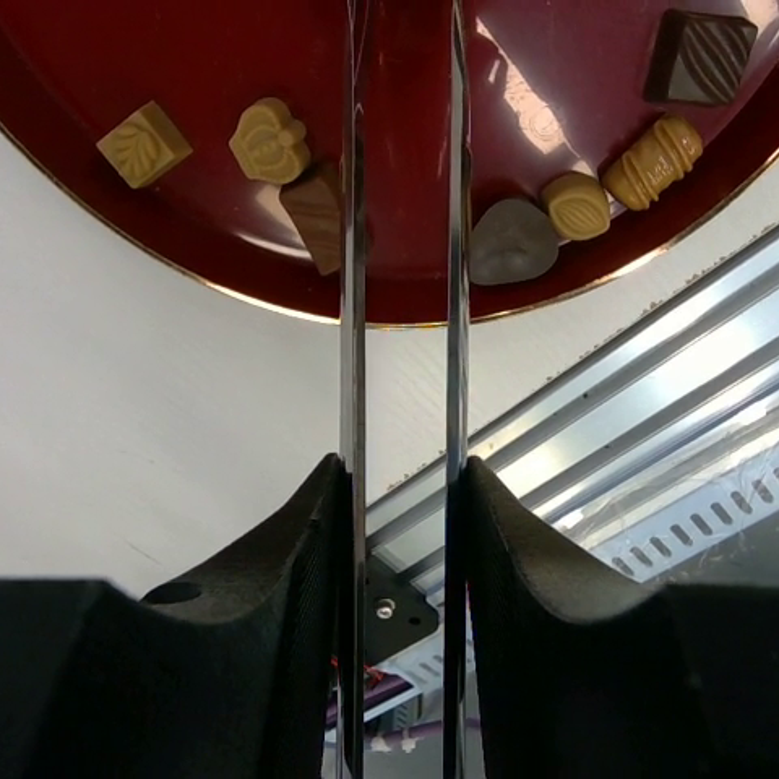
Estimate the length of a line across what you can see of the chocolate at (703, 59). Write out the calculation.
True size ≈ 2.7 cm
Edges: (655, 55), (745, 64)
Size in the image = √((745 - 655)² + (64 - 55)²) = 90 px
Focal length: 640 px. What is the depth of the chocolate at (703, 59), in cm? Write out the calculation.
Distance = focal length · true size / size in the image = 640 · 2.7 / 90 = 19.2 cm
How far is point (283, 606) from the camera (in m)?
0.066
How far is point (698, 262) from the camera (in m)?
0.247
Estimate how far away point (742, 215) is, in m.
0.237
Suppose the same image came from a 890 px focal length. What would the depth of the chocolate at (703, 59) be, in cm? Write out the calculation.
Distance = focal length · true size / size in the image = 890 · 2.7 / 90 = 26.7 cm
